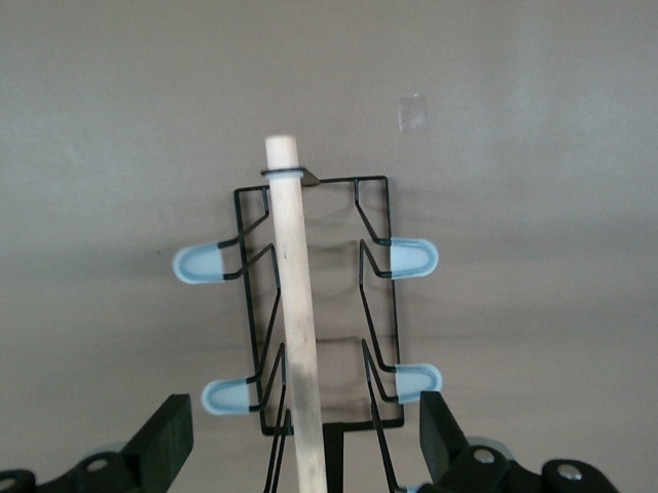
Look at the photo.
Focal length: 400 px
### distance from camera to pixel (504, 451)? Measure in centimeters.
Maybe 37.1cm.

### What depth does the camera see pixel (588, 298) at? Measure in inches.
That's 13.8in.

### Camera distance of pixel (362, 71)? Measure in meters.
Depth: 0.328m.

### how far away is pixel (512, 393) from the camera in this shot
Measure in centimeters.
36.4cm from the camera.

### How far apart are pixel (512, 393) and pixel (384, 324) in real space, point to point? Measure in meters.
0.137m

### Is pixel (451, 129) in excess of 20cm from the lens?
yes

